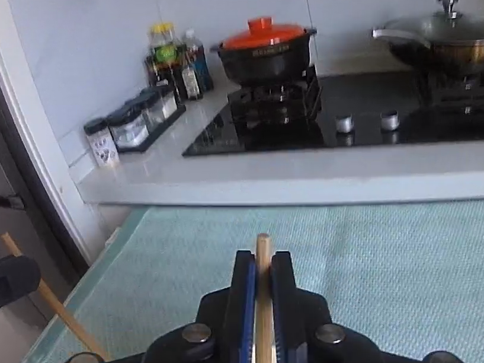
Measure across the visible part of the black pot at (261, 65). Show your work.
Actual size ≈ 19.8 cm
Opposite edges: (223, 67), (310, 52)
Apparent size = √((310 − 223)² + (67 − 52)²) = 88 px
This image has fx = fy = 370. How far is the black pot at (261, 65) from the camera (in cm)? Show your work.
Depth = focal length × actual size / apparent size = 370 × 19.8 / 88 = 83.2 cm
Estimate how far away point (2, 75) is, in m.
0.570
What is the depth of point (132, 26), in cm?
96.3
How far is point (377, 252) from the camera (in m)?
0.482
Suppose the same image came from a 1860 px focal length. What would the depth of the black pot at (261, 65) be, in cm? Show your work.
Depth = focal length × actual size / apparent size = 1860 × 19.8 / 88 = 418.5 cm
